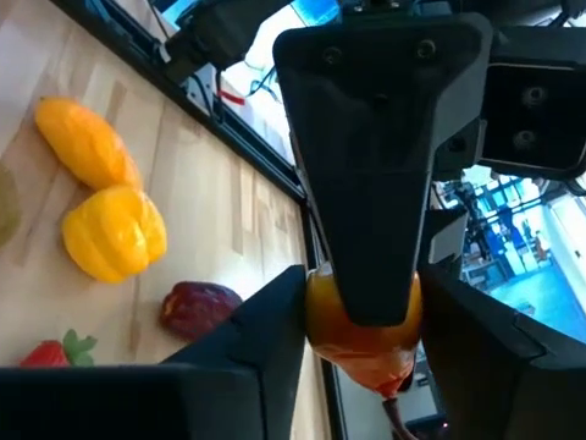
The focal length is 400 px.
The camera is 33.0 centimetres above the table.
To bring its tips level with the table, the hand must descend 29.3 centimetres.
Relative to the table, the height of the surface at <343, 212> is 30.1 centimetres.
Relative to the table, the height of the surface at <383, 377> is 29.0 centimetres.
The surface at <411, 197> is 31.5 centimetres above the table.
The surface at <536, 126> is 35.7 centimetres above the table.
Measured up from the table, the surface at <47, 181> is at 0.0 centimetres.
